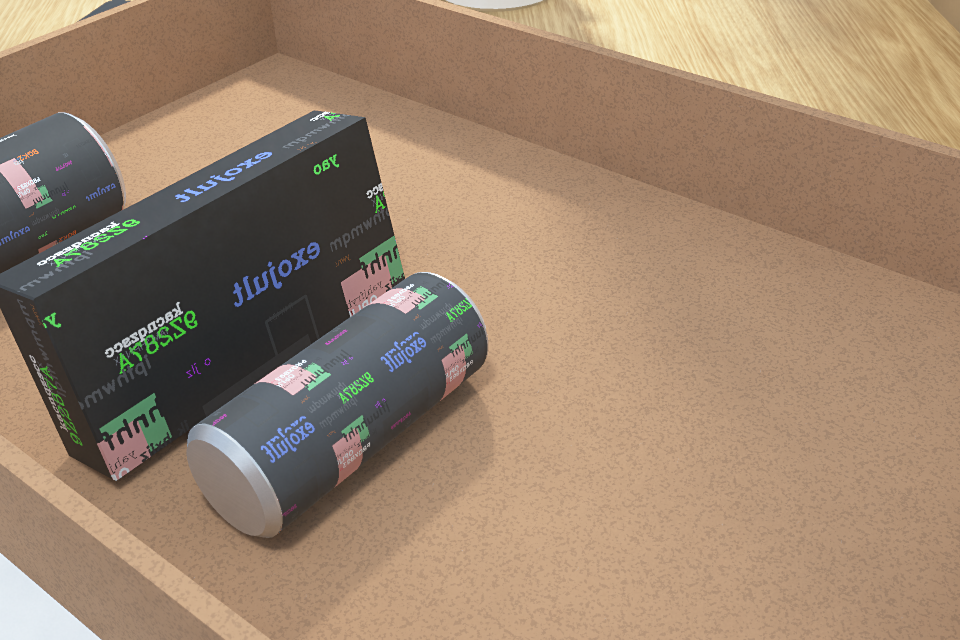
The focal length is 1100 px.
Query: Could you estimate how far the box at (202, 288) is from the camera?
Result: around 472 millimeters
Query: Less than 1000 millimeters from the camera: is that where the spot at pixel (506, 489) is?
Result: yes
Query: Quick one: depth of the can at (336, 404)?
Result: around 434 millimeters
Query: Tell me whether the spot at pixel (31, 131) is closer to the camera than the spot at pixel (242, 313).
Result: no
